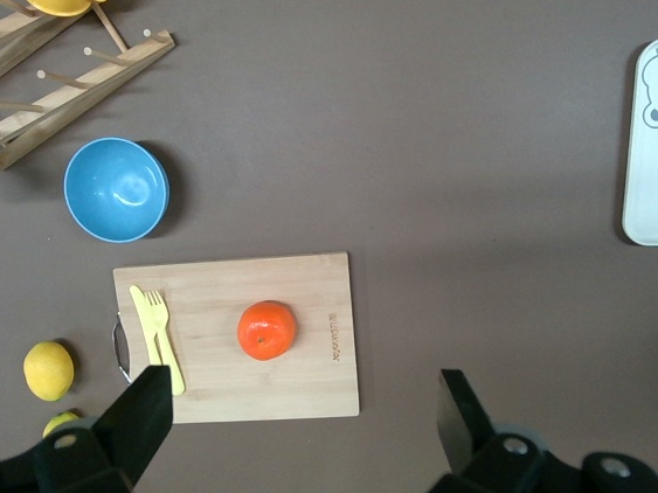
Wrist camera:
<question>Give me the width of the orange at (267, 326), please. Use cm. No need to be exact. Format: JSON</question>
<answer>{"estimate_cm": 7}</answer>
